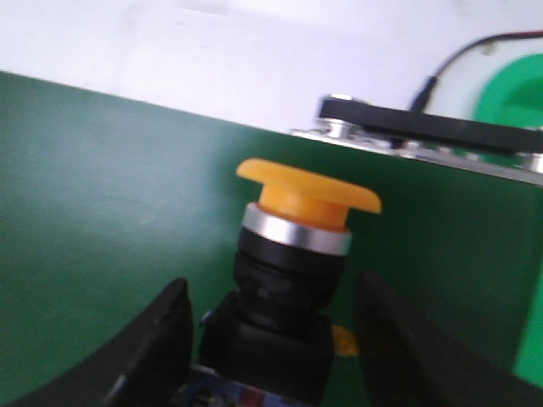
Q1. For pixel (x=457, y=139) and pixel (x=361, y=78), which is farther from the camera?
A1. pixel (x=361, y=78)

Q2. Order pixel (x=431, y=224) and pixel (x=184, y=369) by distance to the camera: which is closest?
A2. pixel (x=184, y=369)

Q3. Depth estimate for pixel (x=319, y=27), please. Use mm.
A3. 252

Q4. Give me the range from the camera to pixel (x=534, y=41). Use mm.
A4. 255

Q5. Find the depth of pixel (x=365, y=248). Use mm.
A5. 187

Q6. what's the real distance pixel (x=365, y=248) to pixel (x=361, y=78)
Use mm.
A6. 115

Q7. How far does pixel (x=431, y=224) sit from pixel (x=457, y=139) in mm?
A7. 41

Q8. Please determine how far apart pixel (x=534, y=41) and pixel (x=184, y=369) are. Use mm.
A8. 273

